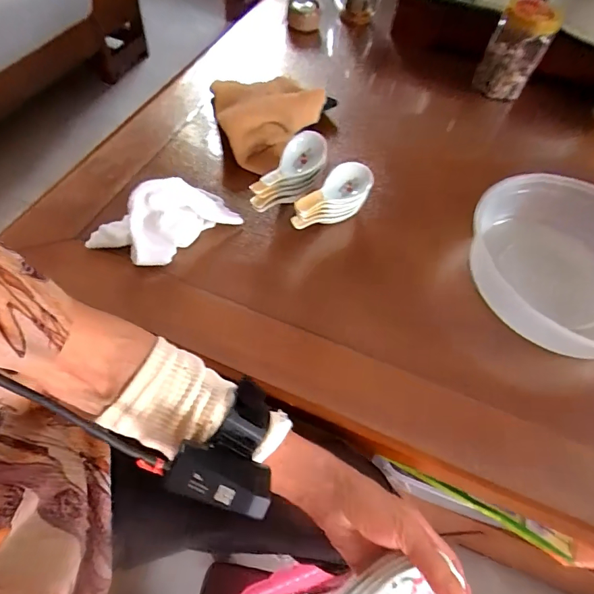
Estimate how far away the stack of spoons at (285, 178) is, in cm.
47.8
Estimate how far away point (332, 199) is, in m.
0.442
